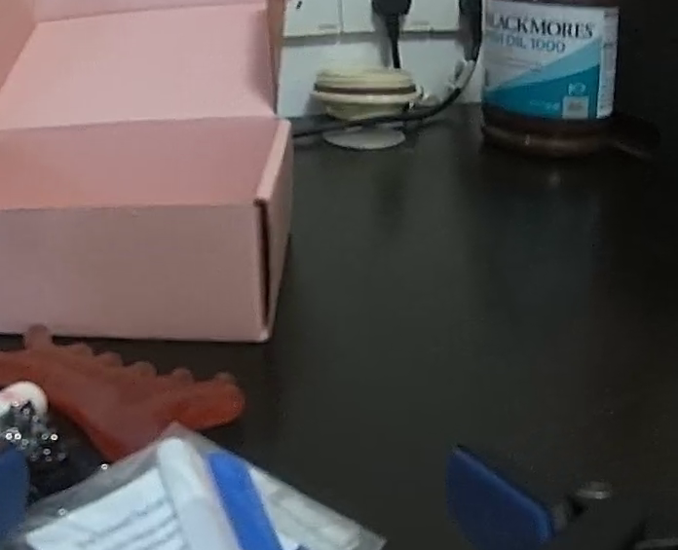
From the lens, point (x=426, y=354) is about 27 centimetres away.
Point (x=565, y=328) is at a depth of 29 centimetres.
Point (x=246, y=101) sits 36 centimetres from the camera.
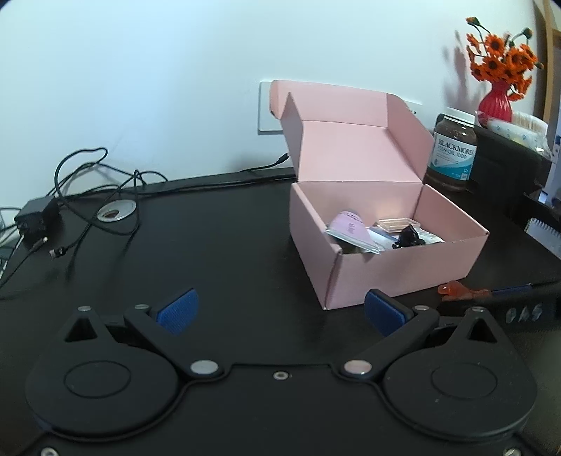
From the lens, point (x=191, y=224) is about 29 centimetres away.
Point (x=135, y=36) is at a depth of 28 centimetres.
Point (x=400, y=21) sits 41 centimetres from the camera.
